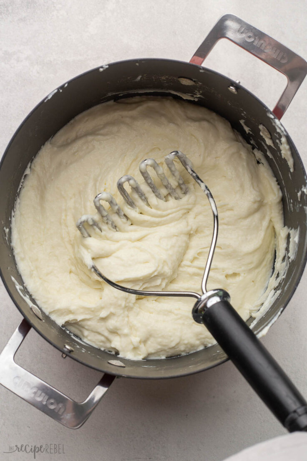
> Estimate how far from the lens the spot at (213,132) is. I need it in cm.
48.6 cm
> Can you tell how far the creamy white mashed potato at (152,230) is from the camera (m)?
0.472 m
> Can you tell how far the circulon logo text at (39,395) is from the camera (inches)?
16.3 in
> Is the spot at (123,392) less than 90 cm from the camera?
yes
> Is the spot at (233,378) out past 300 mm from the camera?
yes
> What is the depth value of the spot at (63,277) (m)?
0.471 m
